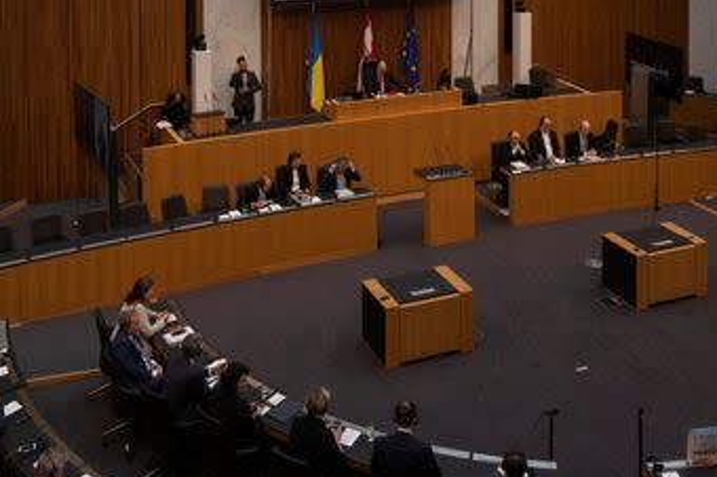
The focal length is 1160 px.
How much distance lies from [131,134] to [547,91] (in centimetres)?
637

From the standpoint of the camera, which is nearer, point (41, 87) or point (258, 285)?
point (258, 285)

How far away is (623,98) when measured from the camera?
64.2ft

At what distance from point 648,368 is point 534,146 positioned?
18.4ft

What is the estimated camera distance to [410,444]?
23.7ft

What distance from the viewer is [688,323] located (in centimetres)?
1165

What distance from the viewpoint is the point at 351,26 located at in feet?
59.1

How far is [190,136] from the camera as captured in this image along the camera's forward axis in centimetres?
1567

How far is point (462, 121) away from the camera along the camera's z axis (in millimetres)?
16616

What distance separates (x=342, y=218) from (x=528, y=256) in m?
2.28

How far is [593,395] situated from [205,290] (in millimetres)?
4828

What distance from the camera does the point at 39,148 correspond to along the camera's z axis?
16.4 metres

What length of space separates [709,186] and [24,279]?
365 inches

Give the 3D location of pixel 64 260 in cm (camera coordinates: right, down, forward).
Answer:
(-301, 21, 1211)

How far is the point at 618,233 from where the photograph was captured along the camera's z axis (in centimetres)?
1308

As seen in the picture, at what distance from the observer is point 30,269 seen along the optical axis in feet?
39.2

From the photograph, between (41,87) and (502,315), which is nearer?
(502,315)

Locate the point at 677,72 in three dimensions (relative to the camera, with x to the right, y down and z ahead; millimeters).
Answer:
(5294, -2734, 18808)

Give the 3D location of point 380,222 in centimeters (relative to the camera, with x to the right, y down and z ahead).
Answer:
(30, -22, 1548)

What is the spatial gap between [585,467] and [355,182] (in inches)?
253
